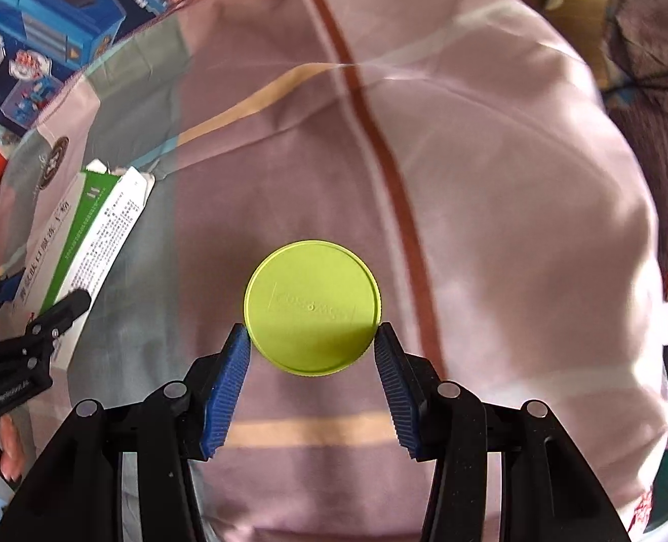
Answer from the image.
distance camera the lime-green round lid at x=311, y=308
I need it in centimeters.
12.1 centimeters from the camera.
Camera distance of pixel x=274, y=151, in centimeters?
18.2 centimeters or so.
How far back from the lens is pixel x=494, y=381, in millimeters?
Estimated at 129 millimeters.
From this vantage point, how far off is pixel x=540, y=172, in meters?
Close to 0.112 meters.
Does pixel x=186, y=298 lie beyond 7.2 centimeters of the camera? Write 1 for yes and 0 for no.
1
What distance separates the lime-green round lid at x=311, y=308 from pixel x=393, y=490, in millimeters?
Somewhere around 107 millimeters.
